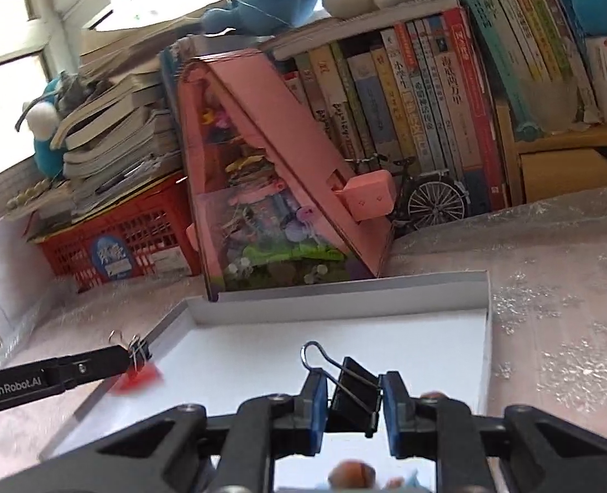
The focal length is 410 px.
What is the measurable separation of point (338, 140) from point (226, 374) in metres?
0.281

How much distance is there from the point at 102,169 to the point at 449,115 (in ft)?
1.443

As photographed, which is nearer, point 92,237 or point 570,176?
point 570,176

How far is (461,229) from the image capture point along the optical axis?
0.378m

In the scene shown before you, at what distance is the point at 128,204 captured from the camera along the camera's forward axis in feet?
1.718

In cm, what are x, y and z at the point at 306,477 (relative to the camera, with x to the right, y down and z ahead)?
(-0.1, 13.0, 20.7)

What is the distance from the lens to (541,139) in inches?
13.66

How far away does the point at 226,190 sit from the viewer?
1.273 feet

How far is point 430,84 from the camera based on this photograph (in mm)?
397

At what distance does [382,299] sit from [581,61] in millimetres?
342

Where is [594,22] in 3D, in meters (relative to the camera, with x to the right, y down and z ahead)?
(0.275, -0.234, 0.288)

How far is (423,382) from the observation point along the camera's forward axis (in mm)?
240

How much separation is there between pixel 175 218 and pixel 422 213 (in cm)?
30.2

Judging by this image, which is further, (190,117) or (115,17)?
(115,17)

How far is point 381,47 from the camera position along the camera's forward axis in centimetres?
40.3

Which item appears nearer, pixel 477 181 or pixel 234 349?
pixel 234 349

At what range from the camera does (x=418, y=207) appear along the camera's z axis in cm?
43.3

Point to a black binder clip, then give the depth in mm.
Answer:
(354, 396), 141 mm
